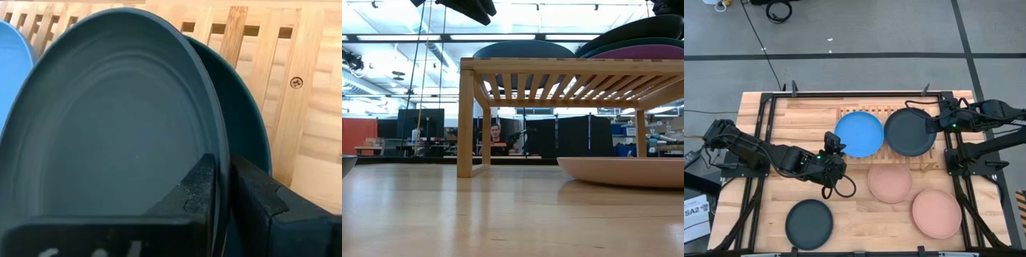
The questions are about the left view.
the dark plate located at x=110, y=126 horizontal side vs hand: Left
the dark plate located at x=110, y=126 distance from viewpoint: 15.6 centimetres
